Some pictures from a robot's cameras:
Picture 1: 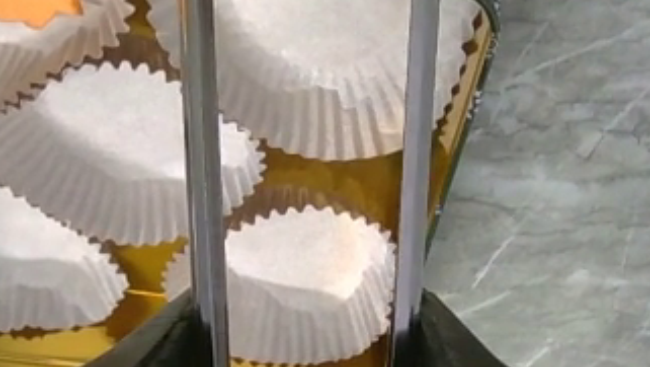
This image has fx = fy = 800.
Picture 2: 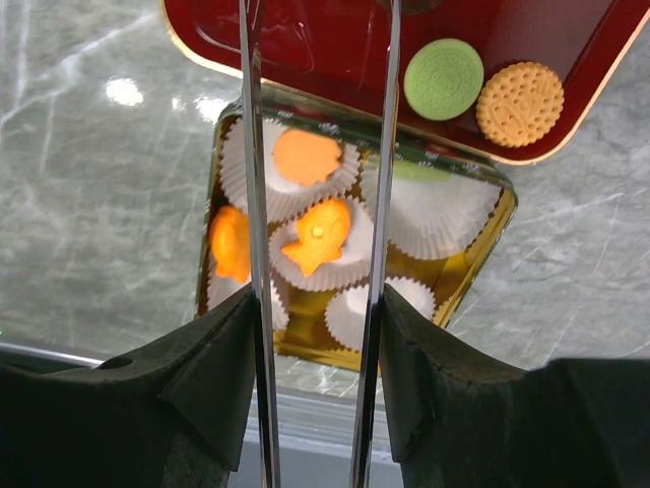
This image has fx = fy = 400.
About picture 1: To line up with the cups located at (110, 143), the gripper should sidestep left.
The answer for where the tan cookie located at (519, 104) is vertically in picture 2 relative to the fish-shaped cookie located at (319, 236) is up.
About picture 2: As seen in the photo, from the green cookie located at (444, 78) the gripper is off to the left.
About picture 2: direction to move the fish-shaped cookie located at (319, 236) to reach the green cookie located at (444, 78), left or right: right
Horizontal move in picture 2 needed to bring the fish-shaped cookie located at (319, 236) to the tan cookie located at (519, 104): right.
